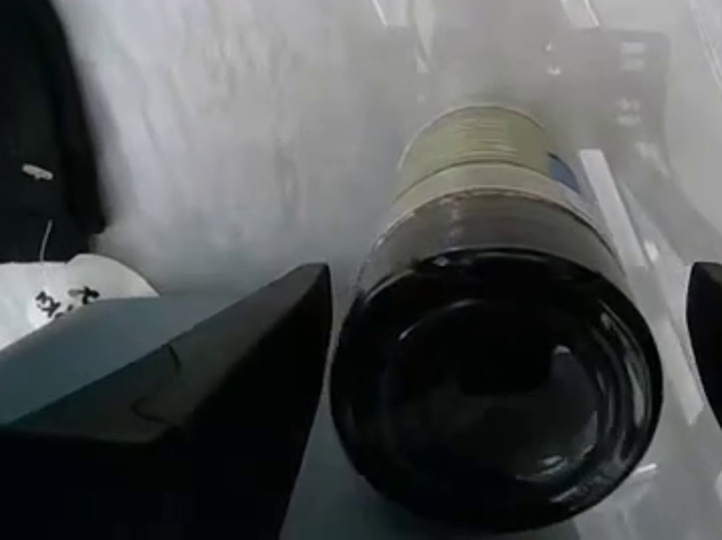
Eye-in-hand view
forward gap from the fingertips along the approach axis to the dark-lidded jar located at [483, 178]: 0.011 metres.
